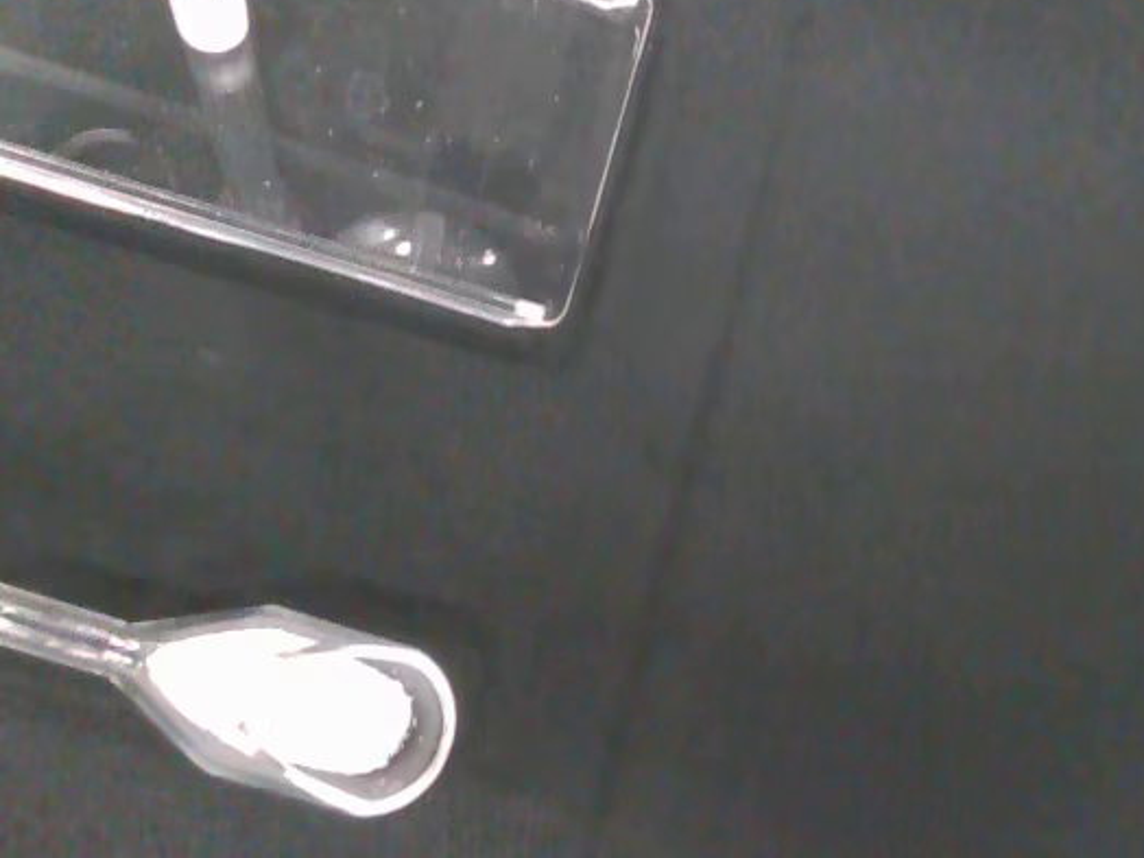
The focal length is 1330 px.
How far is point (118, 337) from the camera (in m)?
0.304
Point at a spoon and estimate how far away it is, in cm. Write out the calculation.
Location: (287, 712)
Endpoints: (198, 768), (242, 610)
Apparent span = sqrt((242 - 198)^2 + (768 - 610)^2) = 164 px
Actual span: about 3.3 cm
Distance from the camera = focal length * actual span / apparent span = 1330 * 3.3 / 164 = 26.8 cm
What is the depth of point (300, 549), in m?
0.303
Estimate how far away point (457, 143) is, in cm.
33.3
